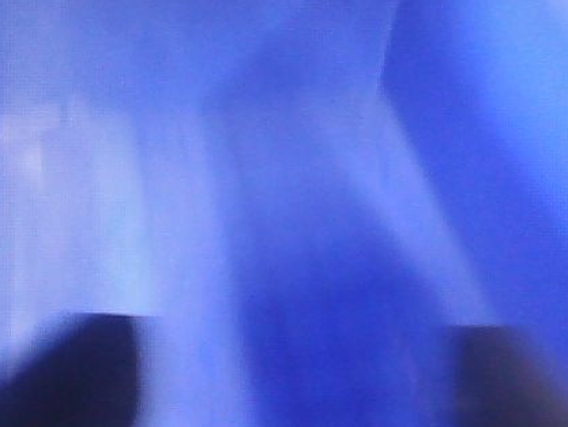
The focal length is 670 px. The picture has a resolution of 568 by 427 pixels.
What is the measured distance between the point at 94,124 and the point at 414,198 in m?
0.223

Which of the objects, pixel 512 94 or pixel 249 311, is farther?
pixel 249 311

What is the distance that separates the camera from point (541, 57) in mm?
316

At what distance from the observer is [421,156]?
1.498ft

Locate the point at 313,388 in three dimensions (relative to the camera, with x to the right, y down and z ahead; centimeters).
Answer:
(1.6, 9.1, 35.4)

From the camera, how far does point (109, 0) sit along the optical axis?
416 mm

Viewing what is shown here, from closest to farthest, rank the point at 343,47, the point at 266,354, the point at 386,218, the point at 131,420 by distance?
the point at 131,420 < the point at 266,354 < the point at 386,218 < the point at 343,47

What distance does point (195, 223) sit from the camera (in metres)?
0.418

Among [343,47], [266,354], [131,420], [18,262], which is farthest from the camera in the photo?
[343,47]

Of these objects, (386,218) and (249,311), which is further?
(386,218)

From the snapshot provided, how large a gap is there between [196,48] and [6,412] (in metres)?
0.397

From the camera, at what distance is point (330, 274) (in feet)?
1.312

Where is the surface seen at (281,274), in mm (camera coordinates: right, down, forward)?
(-2, 36, 398)

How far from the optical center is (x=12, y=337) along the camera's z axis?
1.184 feet

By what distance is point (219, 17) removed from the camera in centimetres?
44.1

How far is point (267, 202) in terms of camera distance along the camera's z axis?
433mm

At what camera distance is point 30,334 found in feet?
1.195

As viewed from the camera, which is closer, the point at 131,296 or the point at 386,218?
the point at 131,296

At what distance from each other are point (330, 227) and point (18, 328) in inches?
7.44

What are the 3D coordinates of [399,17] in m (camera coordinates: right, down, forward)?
(0.080, -0.136, 0.466)

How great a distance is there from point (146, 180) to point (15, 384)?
0.358 meters

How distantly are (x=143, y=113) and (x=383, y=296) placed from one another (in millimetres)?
213

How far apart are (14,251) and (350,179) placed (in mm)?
215
